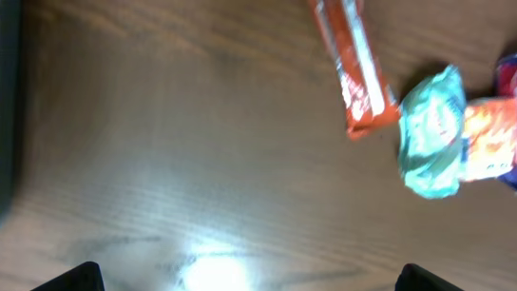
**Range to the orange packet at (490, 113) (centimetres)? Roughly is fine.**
The orange packet at (490, 113) has a depth from the camera of 28 centimetres.

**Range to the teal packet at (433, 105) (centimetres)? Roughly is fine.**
The teal packet at (433, 105) has a depth from the camera of 27 centimetres.

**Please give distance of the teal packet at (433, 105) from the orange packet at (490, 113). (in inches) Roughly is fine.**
The vector from the teal packet at (433, 105) to the orange packet at (490, 113) has a length of 2 inches.

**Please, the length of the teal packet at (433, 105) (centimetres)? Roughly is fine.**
The real-world length of the teal packet at (433, 105) comes to approximately 11 centimetres.

